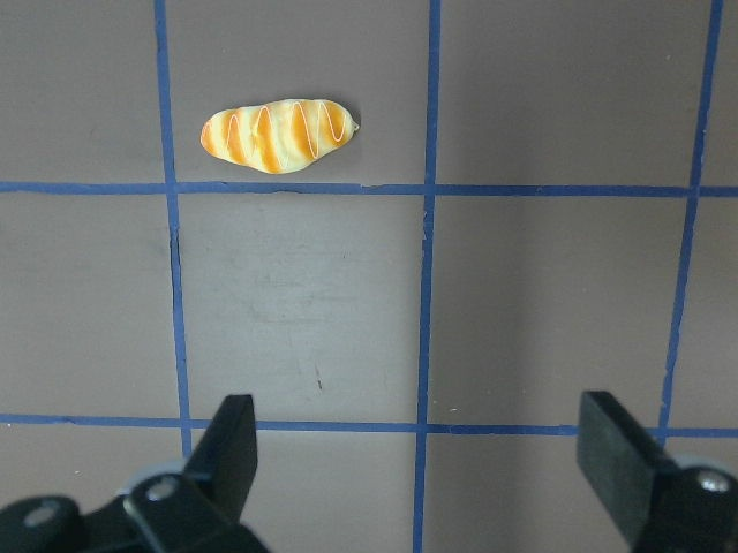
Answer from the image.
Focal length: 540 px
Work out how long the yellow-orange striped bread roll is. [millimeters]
Roughly 133 mm

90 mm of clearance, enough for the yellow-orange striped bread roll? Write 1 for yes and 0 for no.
1

